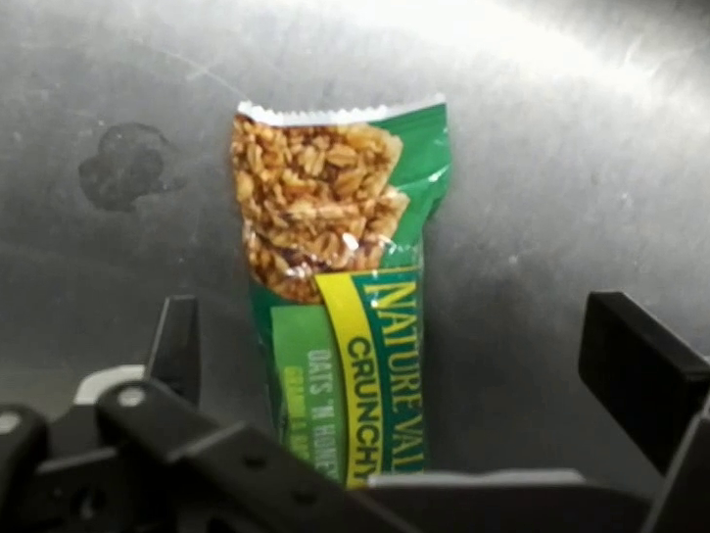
Distance (the spot at x=706, y=30, the spot at x=372, y=213) (m):
0.092
d(the spot at x=307, y=314, the spot at x=368, y=135) (m):
0.042
the spot at x=238, y=137 / the spot at x=190, y=440 distance (m):
0.086
